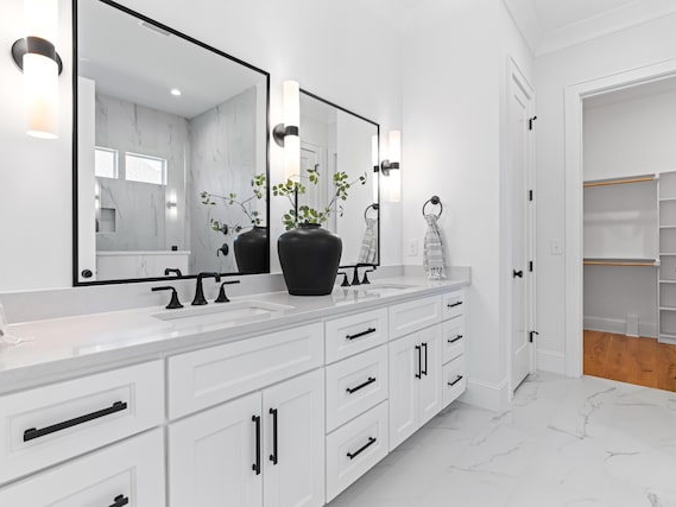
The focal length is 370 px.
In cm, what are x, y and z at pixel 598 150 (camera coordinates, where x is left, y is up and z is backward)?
(-306, 121, -439)

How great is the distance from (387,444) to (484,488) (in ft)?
1.45

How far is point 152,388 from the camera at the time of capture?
2.95 ft

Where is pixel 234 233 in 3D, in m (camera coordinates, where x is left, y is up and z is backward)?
(0.48, 0.09, -1.74)

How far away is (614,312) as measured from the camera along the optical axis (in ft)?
14.5

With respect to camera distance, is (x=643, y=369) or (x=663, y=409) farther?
(x=643, y=369)

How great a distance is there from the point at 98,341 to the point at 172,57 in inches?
47.1

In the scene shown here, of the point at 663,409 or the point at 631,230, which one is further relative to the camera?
the point at 631,230

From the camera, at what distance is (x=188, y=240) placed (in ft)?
5.16

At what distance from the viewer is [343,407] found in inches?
56.8

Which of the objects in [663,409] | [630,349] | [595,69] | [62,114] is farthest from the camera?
[630,349]

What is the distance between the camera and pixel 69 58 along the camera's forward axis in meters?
1.24

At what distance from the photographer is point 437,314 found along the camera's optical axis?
2.10m

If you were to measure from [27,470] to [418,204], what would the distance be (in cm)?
246

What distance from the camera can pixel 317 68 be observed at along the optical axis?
7.02 feet

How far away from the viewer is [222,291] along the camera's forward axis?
155 cm

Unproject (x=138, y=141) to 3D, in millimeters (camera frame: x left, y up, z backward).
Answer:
(772, 432, -1442)

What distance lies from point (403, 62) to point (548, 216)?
1.71m

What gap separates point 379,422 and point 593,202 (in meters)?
4.27

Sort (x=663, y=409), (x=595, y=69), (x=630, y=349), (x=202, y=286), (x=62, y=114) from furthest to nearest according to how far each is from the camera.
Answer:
(x=630, y=349) > (x=595, y=69) > (x=663, y=409) > (x=202, y=286) > (x=62, y=114)

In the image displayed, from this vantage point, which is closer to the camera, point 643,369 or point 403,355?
point 403,355

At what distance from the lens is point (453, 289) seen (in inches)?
89.3

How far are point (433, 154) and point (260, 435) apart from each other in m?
2.17
